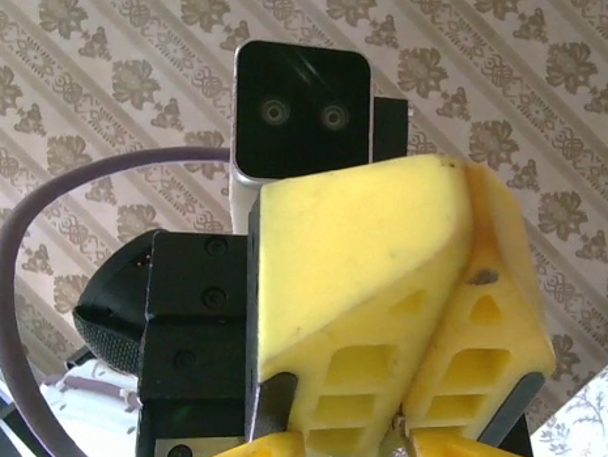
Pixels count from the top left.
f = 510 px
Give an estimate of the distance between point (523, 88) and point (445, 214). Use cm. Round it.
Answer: 68
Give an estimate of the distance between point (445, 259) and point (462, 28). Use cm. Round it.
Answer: 69
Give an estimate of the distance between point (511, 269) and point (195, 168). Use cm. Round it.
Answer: 69
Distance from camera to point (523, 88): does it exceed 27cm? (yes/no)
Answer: Yes.
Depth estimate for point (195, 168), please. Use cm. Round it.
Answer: 73
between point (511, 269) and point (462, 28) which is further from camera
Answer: point (462, 28)
